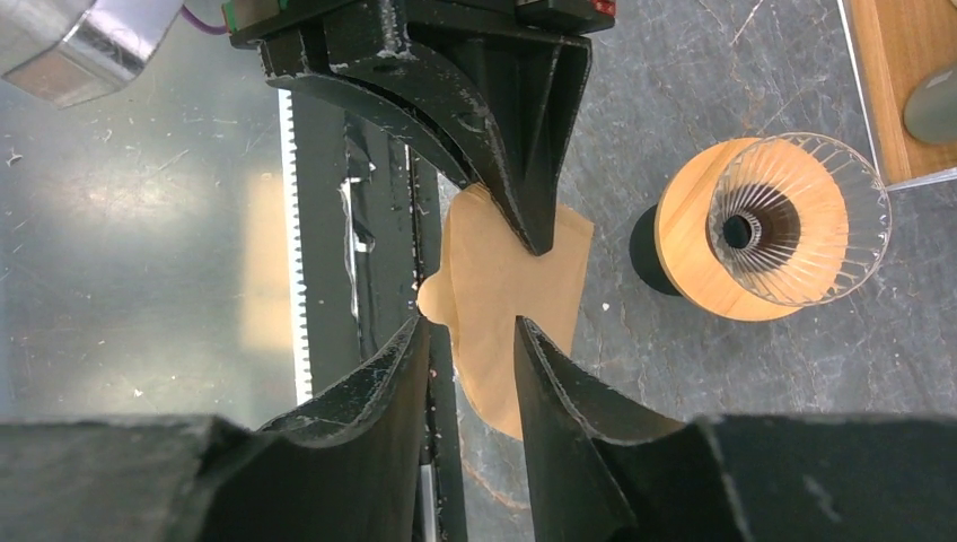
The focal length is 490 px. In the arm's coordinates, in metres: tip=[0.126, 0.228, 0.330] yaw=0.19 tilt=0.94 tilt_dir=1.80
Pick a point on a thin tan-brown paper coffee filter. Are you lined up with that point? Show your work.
Thin tan-brown paper coffee filter: at (493, 285)
Going straight down, the gripper lands at: (474, 325)
Error right in the image ≈ 0.007 m
Error up in the image ≈ 0.015 m
Image right, in the arm's axes = (cos(yaw), sin(yaw)) = (cos(0.19), sin(0.19)) = (0.982, 0.189)
Image up, in the arm's axes = (-sin(yaw), cos(yaw)) = (-0.189, 0.982)
Move = error right · image right + error up · image up = 0.007 · (0.982, 0.189) + 0.015 · (-0.189, 0.982) = (0.004, 0.016) m
New position = tip + move = (0.126, 0.228) + (0.004, 0.016) = (0.130, 0.244) m
Distance to move = √(0.004² + 0.016²) = 0.016 m
Lined up (within 0.02 m)? 0.016 < 0.02, so yes
